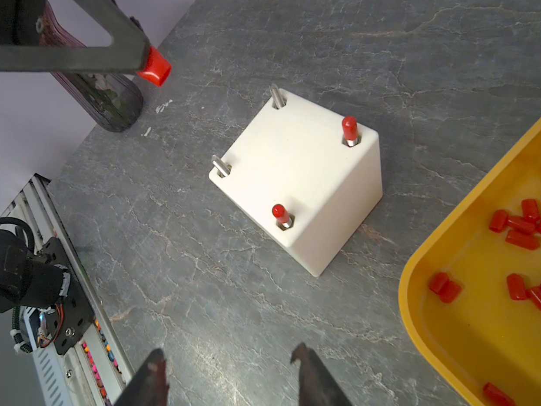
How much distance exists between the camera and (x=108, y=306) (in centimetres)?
39.1

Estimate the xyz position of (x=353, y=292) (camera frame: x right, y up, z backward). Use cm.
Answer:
(7.9, -8.2, -30.1)

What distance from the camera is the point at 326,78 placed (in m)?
0.418

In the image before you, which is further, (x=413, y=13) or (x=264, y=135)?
(x=413, y=13)

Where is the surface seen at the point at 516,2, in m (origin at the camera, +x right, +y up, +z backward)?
(0.269, 0.209, -0.367)

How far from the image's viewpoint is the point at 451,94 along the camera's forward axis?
35.0cm

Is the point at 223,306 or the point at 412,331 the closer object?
the point at 412,331

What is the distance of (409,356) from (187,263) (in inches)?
10.03

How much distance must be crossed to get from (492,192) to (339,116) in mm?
133

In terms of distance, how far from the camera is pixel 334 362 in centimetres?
28.4

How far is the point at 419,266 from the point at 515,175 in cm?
11.8

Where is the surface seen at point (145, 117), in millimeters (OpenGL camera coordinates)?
(-240, 153, -529)

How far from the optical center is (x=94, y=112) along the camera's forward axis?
1.617 feet

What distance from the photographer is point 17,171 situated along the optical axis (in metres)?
0.567

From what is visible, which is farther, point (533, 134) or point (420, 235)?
point (420, 235)

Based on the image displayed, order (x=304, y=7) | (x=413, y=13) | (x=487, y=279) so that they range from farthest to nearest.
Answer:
(x=304, y=7) > (x=413, y=13) > (x=487, y=279)

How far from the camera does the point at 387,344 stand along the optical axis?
277 mm

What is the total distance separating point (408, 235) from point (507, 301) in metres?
0.082

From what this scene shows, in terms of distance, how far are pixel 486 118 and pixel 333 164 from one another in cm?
19.5

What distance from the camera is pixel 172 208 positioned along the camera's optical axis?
0.420m

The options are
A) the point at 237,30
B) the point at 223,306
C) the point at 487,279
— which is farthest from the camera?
the point at 237,30

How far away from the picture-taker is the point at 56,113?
1.841ft

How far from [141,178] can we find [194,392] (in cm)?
31.2
